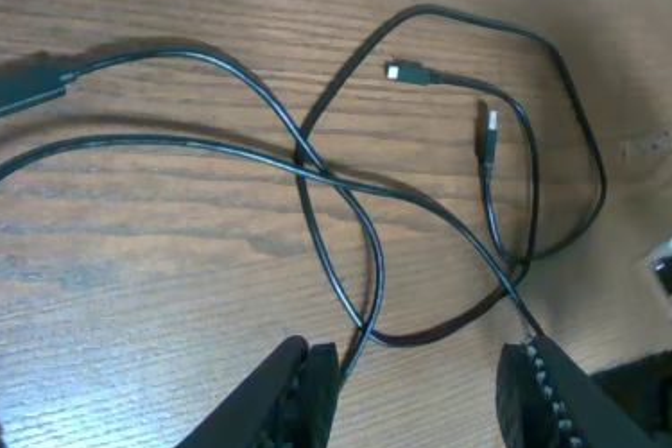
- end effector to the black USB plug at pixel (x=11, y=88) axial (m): 0.143
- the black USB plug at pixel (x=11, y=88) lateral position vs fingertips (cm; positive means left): 15.8
